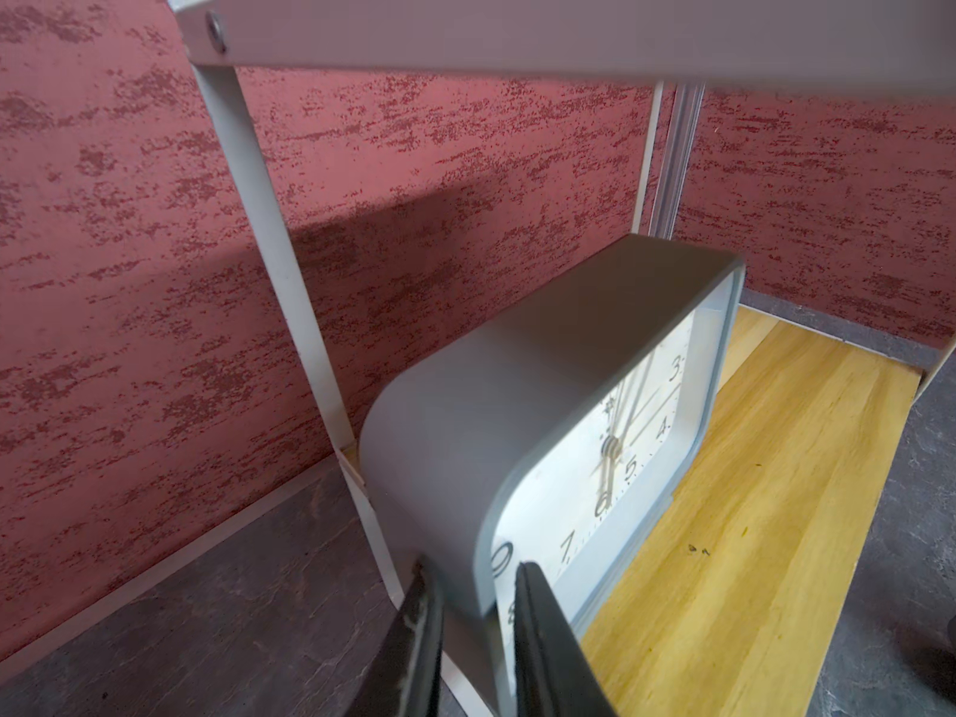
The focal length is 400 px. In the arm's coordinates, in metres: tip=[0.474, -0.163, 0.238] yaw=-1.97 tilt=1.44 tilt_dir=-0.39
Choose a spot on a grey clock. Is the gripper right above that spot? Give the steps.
Grey clock: at (529, 383)
Where the gripper would land: (479, 583)
Offset right in the picture ≈ 0.014 m
Offset up in the picture ≈ 0.024 m
Picture right, in the arm's axes = (cos(yaw), sin(yaw)) = (cos(-1.97), sin(-1.97)) = (-0.389, -0.921)
Picture up, in the arm's axes = (-sin(yaw), cos(yaw)) = (0.921, -0.389)
Move = offset right × picture right + offset up × picture up = 0.014 × (-0.389, -0.921) + 0.024 × (0.921, -0.389) = (0.017, -0.022) m
Goal = tip + move = (0.474, -0.163) + (0.017, -0.022) = (0.491, -0.185) m
Distance to move = √(0.017² + (-0.022)²) = 0.028 m
Lined up (within 0.02 m)? 0.028 ≥ 0.02, so no
